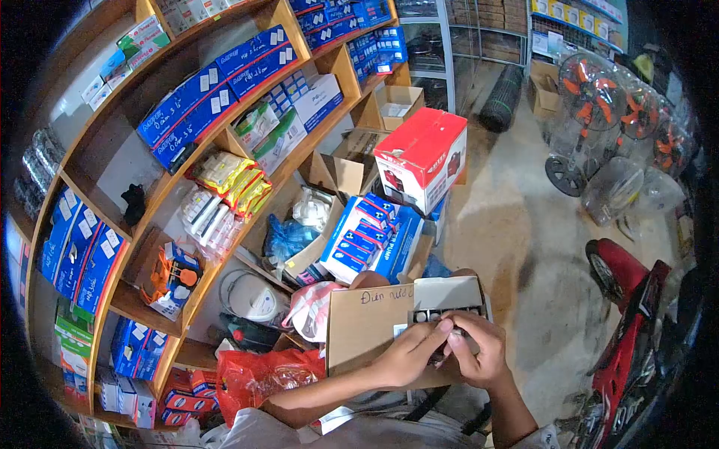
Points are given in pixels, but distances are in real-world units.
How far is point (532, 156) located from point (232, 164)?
189.4 cm

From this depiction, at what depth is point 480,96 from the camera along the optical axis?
70.99 inches

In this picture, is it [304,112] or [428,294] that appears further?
[304,112]

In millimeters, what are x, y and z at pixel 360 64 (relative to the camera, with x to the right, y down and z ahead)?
(-2, -881, 1043)

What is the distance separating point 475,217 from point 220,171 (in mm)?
1243

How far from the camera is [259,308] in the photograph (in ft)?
2.639

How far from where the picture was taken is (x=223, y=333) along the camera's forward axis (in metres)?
0.860

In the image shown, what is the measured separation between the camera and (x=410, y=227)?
85.8 centimetres

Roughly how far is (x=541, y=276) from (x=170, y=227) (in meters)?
1.679

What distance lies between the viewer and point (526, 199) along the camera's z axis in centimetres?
118.0

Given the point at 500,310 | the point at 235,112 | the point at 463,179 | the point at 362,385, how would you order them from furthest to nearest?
the point at 463,179, the point at 500,310, the point at 235,112, the point at 362,385

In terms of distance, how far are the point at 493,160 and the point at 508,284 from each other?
35.17 inches

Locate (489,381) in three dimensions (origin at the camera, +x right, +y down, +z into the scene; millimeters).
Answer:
(162, 198, 207)

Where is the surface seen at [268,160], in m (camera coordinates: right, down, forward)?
(-0.331, -0.233, 0.756)

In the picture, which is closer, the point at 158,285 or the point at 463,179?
the point at 158,285

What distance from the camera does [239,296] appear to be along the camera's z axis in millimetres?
838

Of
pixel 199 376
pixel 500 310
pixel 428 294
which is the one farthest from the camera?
pixel 500 310

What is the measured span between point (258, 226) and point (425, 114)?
0.895 m

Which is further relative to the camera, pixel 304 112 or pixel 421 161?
pixel 304 112

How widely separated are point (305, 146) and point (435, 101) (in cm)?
124.7

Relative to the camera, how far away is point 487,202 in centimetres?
124.3

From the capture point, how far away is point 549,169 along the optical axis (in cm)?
123.2

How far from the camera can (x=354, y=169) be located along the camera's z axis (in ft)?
3.169
